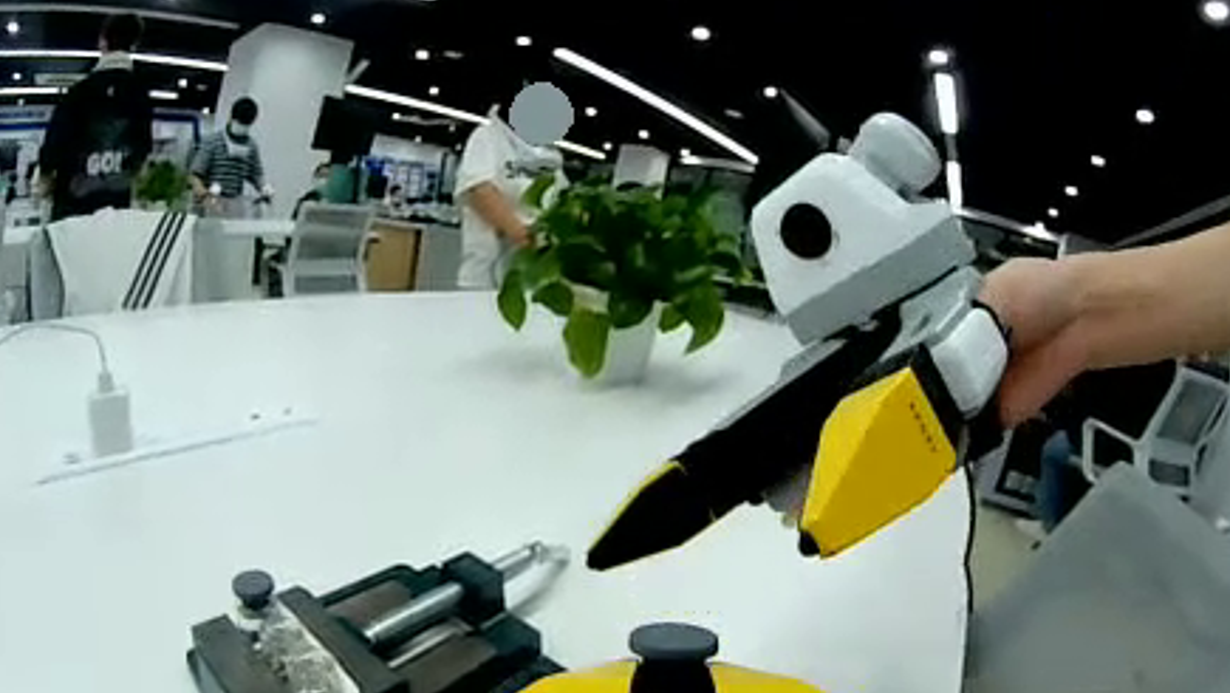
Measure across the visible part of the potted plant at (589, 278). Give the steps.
Actual size: about 28.7 cm
Opposite edges: (506, 273), (720, 288)
Apparent size = sqrt((720 - 506)^2 + (288 - 273)^2) = 215 px
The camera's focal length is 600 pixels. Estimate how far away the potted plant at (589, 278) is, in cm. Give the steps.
Distance = focal length * actual size / apparent size = 600 * 28.7 / 215 = 80.1 cm
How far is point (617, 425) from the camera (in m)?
0.670
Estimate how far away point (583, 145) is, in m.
5.546
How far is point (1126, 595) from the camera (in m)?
0.248
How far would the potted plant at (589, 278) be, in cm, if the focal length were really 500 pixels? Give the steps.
Distance = focal length * actual size / apparent size = 500 * 28.7 / 215 = 66.7 cm
